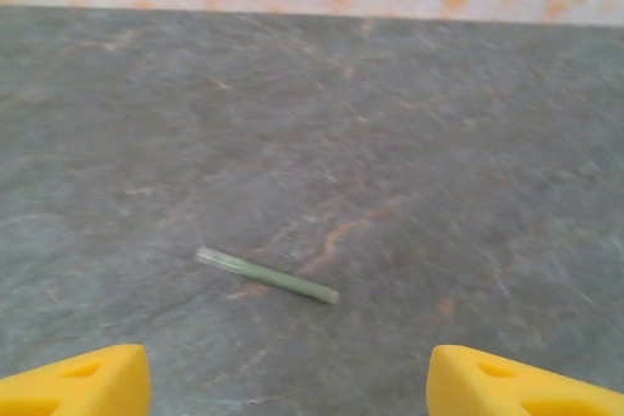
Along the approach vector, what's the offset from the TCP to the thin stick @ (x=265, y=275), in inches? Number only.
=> 10.5
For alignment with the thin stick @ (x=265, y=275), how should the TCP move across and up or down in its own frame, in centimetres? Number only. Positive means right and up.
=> (-1.8, -17.4)
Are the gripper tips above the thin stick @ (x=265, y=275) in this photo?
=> no
